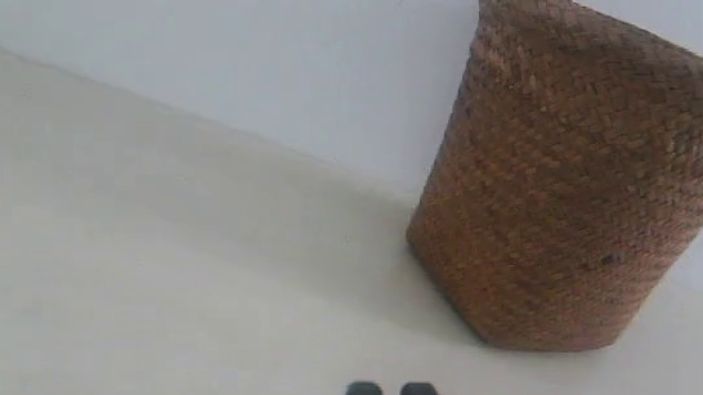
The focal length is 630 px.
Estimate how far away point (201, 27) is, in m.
0.605
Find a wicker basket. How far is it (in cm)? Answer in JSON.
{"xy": [599, 140], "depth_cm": 41.7}
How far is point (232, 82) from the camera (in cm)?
63.5
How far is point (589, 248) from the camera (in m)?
0.464
